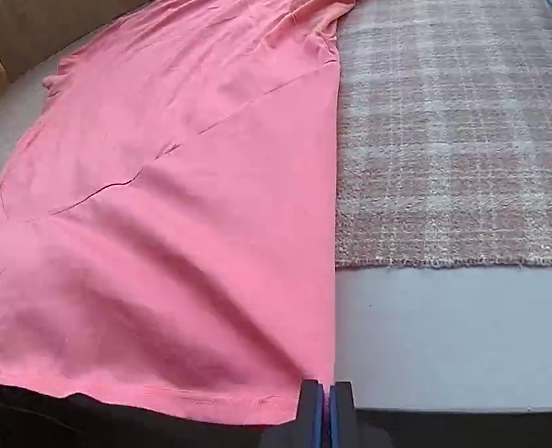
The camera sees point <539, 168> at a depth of 17.8 cm.
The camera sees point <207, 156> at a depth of 26.4 cm.
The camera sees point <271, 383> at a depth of 16.2 cm.
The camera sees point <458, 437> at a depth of 13.4 cm.
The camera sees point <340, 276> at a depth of 18.7 cm.
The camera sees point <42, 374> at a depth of 21.3 cm.
